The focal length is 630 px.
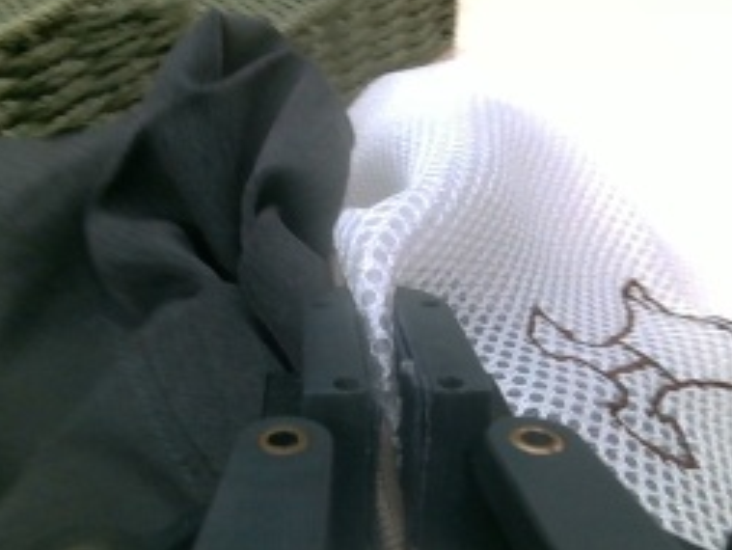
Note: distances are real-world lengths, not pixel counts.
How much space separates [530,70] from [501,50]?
25 mm

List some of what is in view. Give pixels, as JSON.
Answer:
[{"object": "white mesh bag", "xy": [629, 241]}]

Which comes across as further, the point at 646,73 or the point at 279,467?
the point at 646,73

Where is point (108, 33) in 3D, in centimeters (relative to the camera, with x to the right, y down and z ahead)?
(-9.0, -8.4, 21.5)

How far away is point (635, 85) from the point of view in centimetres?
32.9

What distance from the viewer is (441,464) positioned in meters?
0.08

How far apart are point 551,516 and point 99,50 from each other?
0.22m

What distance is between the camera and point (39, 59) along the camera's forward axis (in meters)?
0.20

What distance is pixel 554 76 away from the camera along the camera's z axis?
341 mm

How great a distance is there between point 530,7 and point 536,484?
0.38 metres

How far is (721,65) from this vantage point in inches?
13.10

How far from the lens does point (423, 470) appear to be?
0.08m

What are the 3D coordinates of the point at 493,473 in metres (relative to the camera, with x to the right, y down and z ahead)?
(0.013, 0.021, 0.067)

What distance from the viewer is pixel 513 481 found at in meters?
0.06

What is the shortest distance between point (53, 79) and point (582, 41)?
0.910ft

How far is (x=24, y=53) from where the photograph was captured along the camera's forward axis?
19.8 cm

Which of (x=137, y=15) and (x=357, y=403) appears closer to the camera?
(x=357, y=403)
